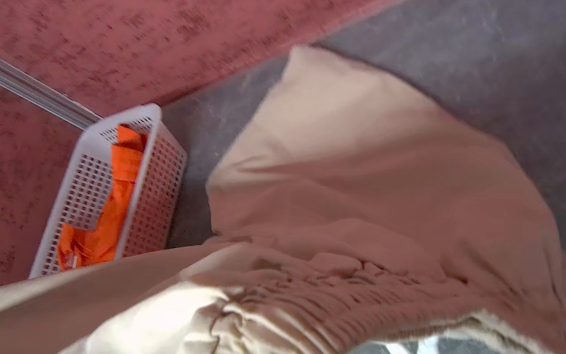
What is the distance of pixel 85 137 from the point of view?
0.760m

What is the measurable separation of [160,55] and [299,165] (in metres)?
0.399

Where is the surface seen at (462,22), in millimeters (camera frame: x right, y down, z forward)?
(223, -179, 471)

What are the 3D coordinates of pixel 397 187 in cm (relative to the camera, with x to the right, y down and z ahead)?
(12.5, 1.2, 40.9)

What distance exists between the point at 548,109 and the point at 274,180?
12.52 inches

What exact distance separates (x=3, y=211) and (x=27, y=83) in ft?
0.858

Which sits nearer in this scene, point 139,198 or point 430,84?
point 430,84

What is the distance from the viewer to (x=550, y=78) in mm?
385

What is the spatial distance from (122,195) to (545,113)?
1.768 ft

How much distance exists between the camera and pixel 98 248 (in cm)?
67.7

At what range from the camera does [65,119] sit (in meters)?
0.890

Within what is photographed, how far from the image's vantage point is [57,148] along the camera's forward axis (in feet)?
2.833

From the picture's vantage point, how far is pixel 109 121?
72.4cm

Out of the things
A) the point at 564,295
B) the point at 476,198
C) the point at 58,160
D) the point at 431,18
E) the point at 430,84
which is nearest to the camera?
the point at 564,295

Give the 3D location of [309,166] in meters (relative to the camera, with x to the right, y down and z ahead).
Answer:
(0.035, -0.012, 0.503)

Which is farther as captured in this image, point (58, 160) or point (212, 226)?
point (58, 160)

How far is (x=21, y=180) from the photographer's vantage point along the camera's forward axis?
789mm

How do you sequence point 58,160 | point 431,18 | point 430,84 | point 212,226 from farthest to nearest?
1. point 58,160
2. point 212,226
3. point 431,18
4. point 430,84

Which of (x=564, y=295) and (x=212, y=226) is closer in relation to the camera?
(x=564, y=295)

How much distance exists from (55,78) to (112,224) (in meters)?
0.380

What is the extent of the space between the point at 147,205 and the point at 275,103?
9.83 inches

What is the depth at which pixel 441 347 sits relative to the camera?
1.146ft

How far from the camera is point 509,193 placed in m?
0.334
